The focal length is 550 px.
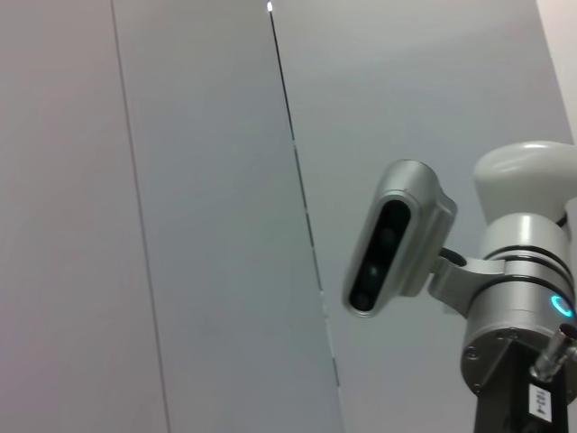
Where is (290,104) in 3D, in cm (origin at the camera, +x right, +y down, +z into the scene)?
(1.4, -20.0, 95.6)

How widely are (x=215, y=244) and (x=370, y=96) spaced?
395 millimetres

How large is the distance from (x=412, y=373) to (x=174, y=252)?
0.45 m

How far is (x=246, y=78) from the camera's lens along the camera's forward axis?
2.811 ft

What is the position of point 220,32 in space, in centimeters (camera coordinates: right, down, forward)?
(-9.2, -27.5, 81.6)

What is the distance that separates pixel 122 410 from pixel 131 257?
139 millimetres

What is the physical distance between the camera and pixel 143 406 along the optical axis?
49.8 centimetres

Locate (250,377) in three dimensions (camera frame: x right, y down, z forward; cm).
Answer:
(-3.9, 19.1, 66.4)

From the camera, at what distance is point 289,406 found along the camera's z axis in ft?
2.40

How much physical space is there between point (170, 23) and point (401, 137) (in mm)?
389

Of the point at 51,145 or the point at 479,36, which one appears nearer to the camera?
the point at 51,145

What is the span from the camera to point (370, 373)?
0.87 metres

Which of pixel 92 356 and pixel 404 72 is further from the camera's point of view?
pixel 404 72

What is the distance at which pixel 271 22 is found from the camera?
3.246 ft

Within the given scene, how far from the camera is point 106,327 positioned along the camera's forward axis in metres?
0.48

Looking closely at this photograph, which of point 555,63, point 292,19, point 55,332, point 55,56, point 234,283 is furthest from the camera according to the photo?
point 292,19

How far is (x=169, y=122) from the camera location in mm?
644

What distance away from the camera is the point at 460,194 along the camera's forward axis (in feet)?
2.72

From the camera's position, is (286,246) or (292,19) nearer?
(286,246)

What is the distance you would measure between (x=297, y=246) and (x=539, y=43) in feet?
1.53

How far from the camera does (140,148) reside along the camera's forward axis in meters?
0.58

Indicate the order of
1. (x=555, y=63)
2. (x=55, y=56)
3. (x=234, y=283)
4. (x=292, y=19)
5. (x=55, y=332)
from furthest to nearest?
(x=292, y=19)
(x=555, y=63)
(x=234, y=283)
(x=55, y=56)
(x=55, y=332)

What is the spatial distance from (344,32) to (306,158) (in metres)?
0.22
